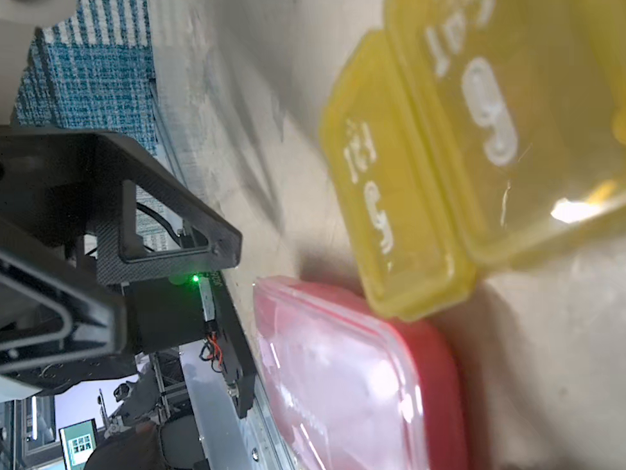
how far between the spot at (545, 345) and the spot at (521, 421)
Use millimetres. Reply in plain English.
The distance is about 19 millimeters.
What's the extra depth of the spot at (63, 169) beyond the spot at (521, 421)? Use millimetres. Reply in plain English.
It's 116 millimeters deeper.
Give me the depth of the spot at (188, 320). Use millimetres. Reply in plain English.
Roughly 361 millimeters from the viewpoint.
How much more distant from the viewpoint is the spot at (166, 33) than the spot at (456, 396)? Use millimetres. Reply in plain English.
304 millimeters, approximately.
